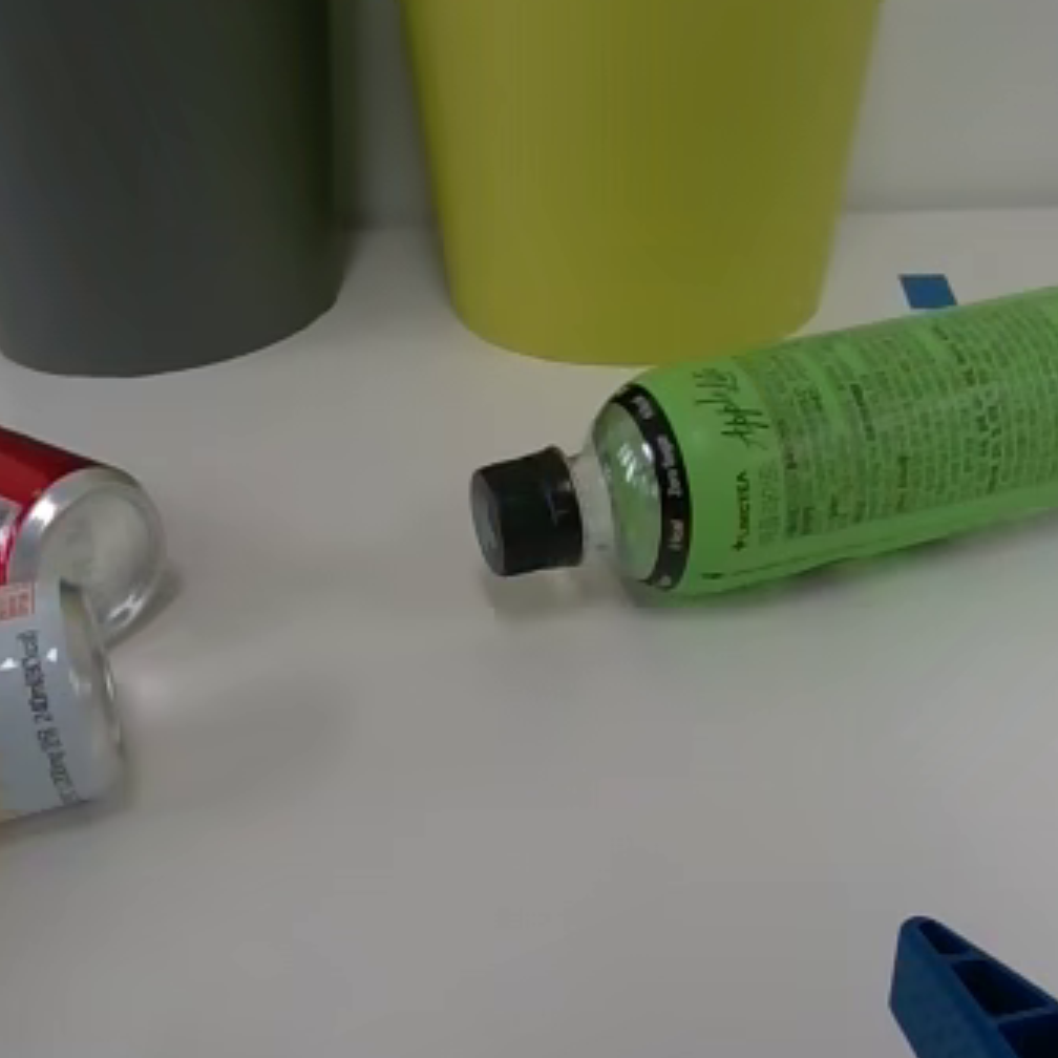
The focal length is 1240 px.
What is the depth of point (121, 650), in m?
0.349
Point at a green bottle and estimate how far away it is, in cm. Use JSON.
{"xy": [886, 436], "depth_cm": 31.5}
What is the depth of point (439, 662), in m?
0.334
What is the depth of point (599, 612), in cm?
34.7
